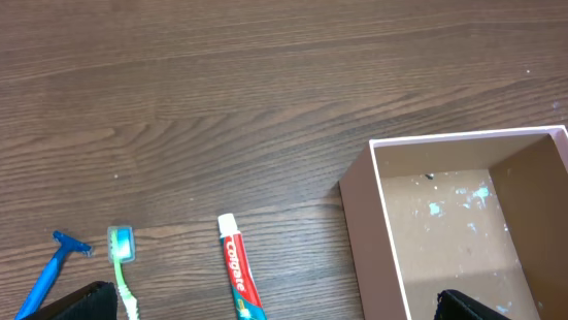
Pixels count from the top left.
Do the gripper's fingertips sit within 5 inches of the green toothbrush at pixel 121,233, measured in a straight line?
Nope.
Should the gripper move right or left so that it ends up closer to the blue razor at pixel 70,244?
Left.
